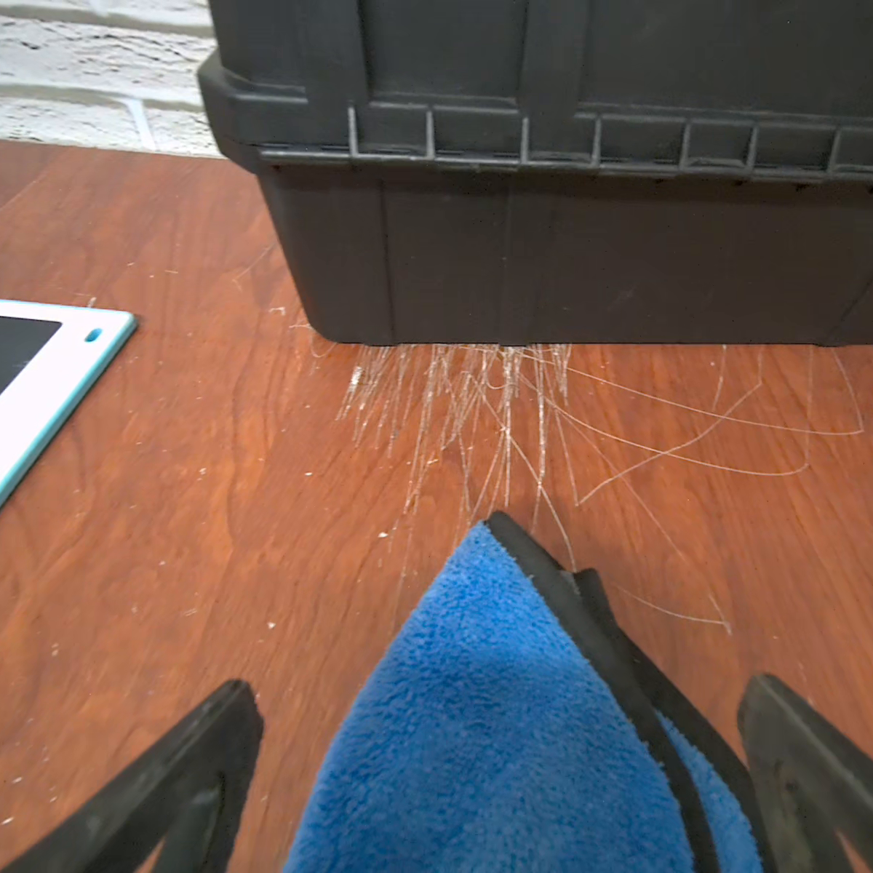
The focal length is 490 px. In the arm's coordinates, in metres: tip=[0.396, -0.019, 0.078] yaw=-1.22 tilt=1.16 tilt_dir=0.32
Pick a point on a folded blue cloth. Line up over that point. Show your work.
Folded blue cloth: at (457, 755)
Spot straight below the gripper: (494, 754)
Gap right in the picture ≈ -0.010 m
Gap up in the picture ≈ -0.001 m
Picture right, in the arm's axes = (cos(yaw), sin(yaw)) = (cos(-1.22), sin(-1.22)) = (0.344, -0.939)
Picture up, in the arm's axes = (-sin(yaw), cos(yaw)) = (0.939, 0.344)
Move = gap right × picture right + gap up × picture up = -0.010 × (0.344, -0.939) + (-0.001) × (0.939, 0.344) = (-0.004, 0.009) m
Goal = tip + move = (0.396, -0.019) + (-0.004, 0.009) = (0.392, -0.010) m
Distance to move = √((-0.004)² + 0.009²) = 0.010 m
Already lined up (within 0.02 m)? 0.010 < 0.02, so yes
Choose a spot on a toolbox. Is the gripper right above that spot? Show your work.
Toolbox: at (660, 226)
Spot straight below the gripper: (494, 754)
Gap right in the picture ≈ 0.060 m
Gap up in the picture ≈ 0.162 m
Picture right, in the arm's axes = (cos(yaw), sin(yaw)) = (cos(-1.22), sin(-1.22)) = (0.344, -0.939)
Picture up, in the arm's axes = (-sin(yaw), cos(yaw)) = (0.939, 0.344)
Move = gap right × picture right + gap up × picture up = 0.060 × (0.344, -0.939) + 0.162 × (0.939, 0.344) = (0.173, -0.001) m
Goal = tip + move = (0.396, -0.019) + (0.173, -0.001) = (0.569, -0.020) m
Distance to move = √(0.173² + (-0.001)²) = 0.173 m
Lined up (within 0.02 m)? 0.173 ≥ 0.02, so no
